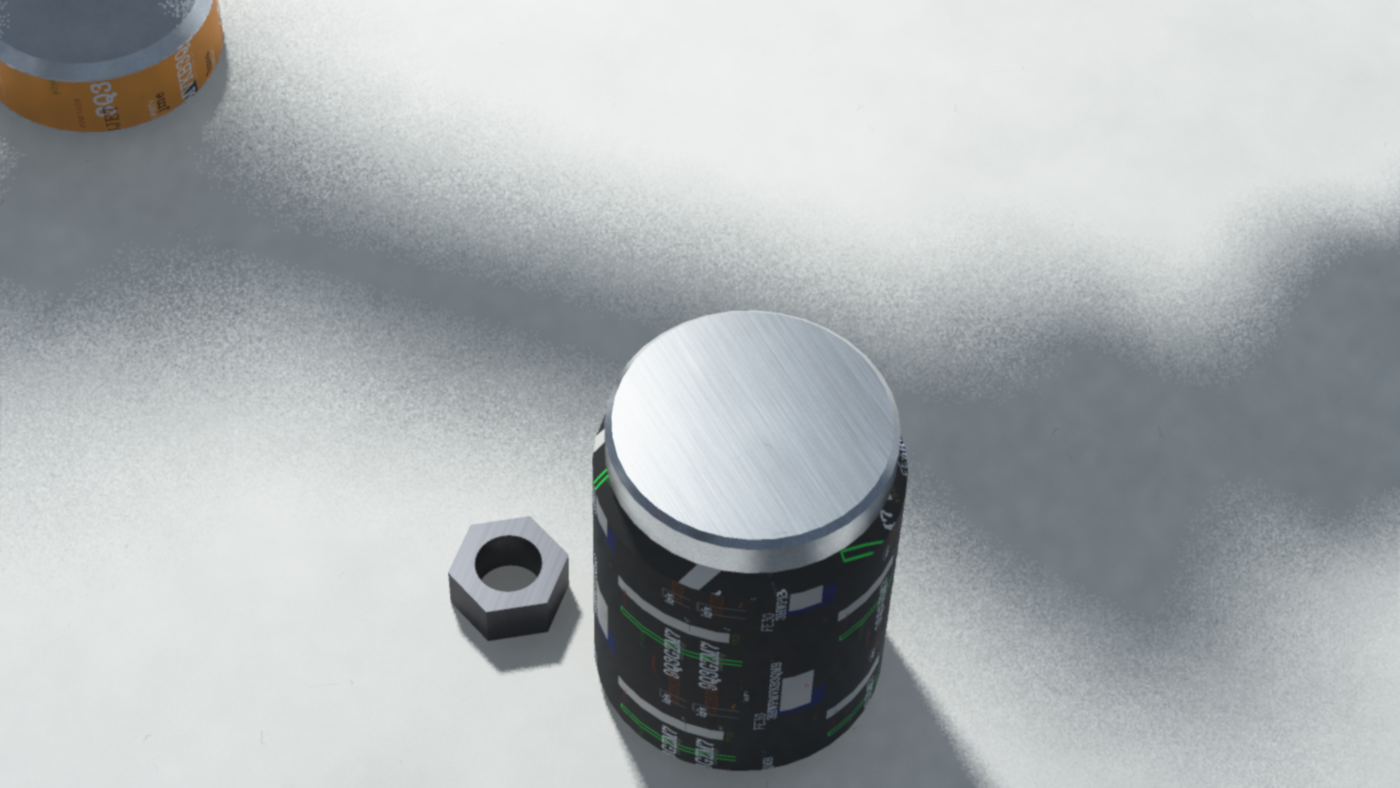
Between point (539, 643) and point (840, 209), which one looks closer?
point (539, 643)

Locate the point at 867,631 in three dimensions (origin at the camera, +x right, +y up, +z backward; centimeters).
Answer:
(4.7, -6.7, -80.9)

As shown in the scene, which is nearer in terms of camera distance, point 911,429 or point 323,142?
point 911,429

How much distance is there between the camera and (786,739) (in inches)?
32.56

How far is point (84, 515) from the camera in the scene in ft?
2.932

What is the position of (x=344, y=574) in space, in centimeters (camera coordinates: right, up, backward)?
(-11.0, -5.6, -88.3)

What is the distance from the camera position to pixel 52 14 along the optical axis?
0.974 metres

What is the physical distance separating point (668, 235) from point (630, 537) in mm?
217

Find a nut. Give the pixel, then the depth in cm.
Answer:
[502,551], 87.9 cm

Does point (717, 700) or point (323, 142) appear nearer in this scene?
point (717, 700)

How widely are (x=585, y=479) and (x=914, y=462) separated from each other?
10.5cm

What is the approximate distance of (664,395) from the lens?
777 millimetres

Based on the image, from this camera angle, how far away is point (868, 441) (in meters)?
0.770

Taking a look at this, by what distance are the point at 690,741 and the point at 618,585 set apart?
0.063 meters

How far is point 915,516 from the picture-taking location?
0.901 metres

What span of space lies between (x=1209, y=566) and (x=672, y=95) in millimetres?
258

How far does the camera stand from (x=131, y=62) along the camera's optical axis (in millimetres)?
964

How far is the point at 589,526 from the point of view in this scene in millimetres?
896
